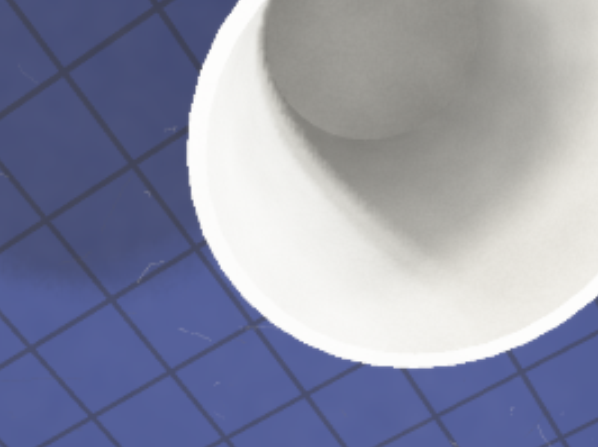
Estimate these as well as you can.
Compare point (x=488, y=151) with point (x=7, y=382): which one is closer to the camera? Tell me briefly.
Should be point (x=488, y=151).

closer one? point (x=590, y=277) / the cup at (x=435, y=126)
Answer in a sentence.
Point (x=590, y=277) is in front.

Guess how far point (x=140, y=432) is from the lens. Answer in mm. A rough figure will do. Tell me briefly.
Estimated at 294 millimeters.

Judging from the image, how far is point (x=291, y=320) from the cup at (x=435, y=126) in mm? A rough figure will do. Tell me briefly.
Around 92 millimeters.

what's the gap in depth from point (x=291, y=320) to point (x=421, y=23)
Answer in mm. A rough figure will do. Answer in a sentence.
Point (x=421, y=23) sits 68 millimeters further back.

